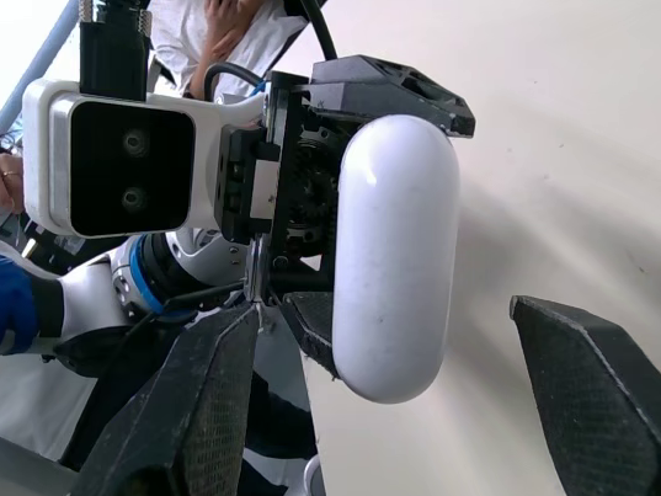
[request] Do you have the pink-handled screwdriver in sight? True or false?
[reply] false
[request] whats closer to the camera the surface at (118, 73) or the surface at (501, 228)
[reply] surface at (118, 73)
[request] Which one is closer up, the surface at (68, 305) or the surface at (611, 392)?
[reply] surface at (611, 392)
